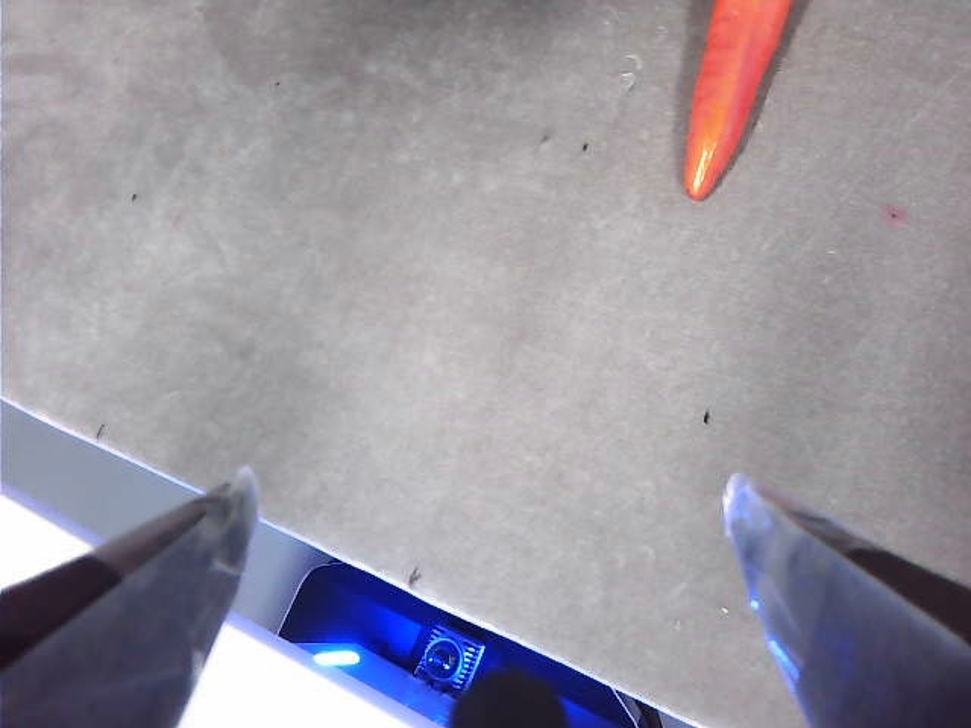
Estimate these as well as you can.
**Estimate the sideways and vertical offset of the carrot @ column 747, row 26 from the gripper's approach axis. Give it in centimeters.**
To line the gripper up with the carrot @ column 747, row 26 in its own frame, it should move 12.4 centimeters right and 10.4 centimeters up.

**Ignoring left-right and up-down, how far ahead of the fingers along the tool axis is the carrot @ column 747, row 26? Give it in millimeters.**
The along-axis distance from the fingertips to the carrot @ column 747, row 26 works out to 262 millimeters.

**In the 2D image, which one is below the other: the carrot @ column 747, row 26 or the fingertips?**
The fingertips appear below the carrot @ column 747, row 26 in the 2D image.

